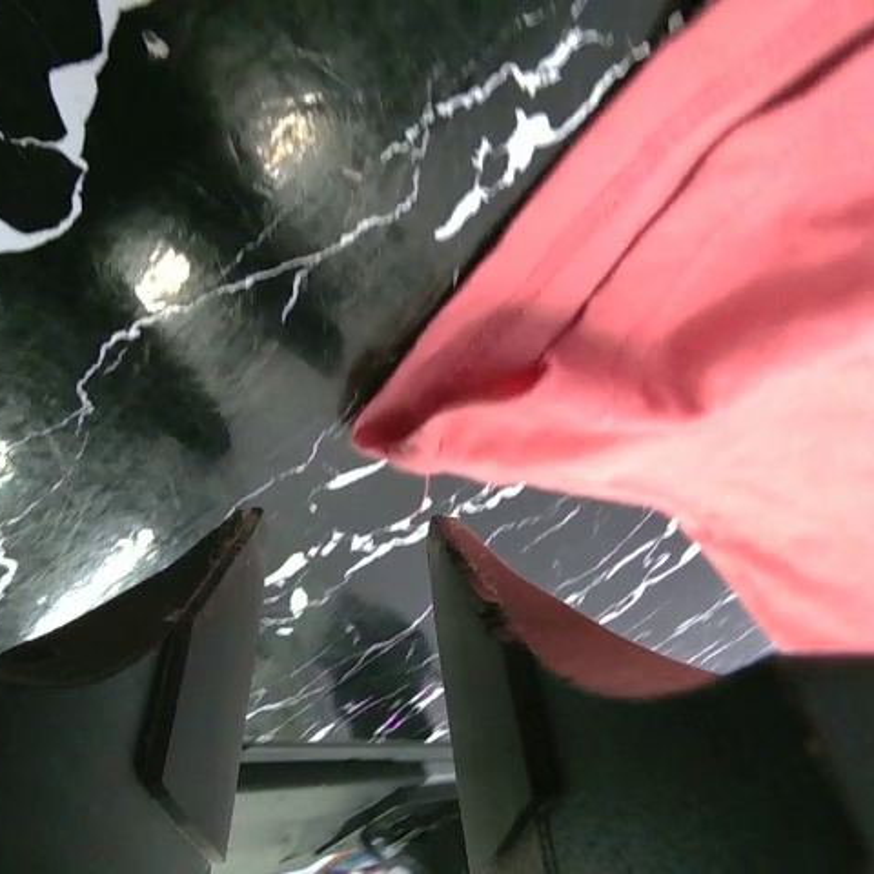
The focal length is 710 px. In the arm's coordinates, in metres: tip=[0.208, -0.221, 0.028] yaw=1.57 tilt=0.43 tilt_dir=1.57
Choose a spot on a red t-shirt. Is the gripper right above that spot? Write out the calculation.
Red t-shirt: at (692, 335)
Where the gripper would land: (306, 460)
Gap right in the picture ≈ 0.093 m
Gap up in the picture ≈ 0.017 m
Picture right, in the arm's axes = (cos(yaw), sin(yaw)) = (cos(1.57), sin(1.57)) = (0.001, 1.000)
Picture up, in the arm's axes = (-sin(yaw), cos(yaw)) = (-1.000, 0.001)
Move = gap right * picture right + gap up * picture up = 0.093 * (0.001, 1.000) + 0.017 * (-1.000, 0.001) = (-0.017, 0.093) m
Goal = tip + move = (0.208, -0.221) + (-0.017, 0.093) = (0.191, -0.128) m
Distance to move = sqrt((-0.017)^2 + 0.093^2) = 0.095 m
Lined up (within 0.02 m)? 0.095 >= 0.02, so no
